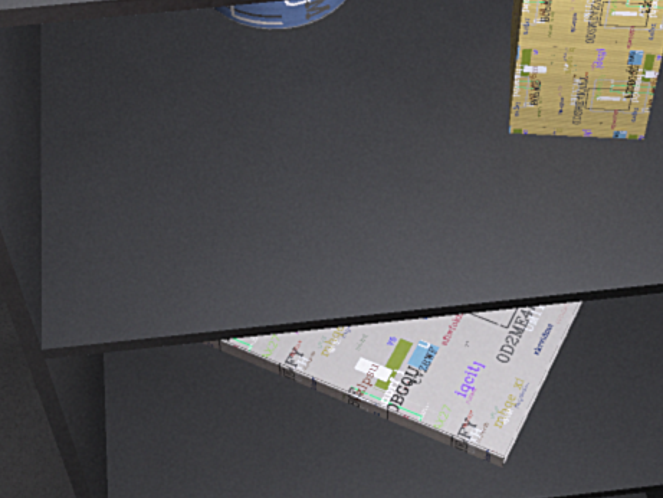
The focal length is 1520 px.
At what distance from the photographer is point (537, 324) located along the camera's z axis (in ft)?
3.02

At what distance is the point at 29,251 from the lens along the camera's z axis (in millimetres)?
681

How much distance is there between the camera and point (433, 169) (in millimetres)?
741

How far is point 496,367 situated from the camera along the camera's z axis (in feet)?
2.96

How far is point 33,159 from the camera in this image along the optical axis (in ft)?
2.38

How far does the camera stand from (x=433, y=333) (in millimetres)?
919

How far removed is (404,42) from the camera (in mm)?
790

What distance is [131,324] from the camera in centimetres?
69.2
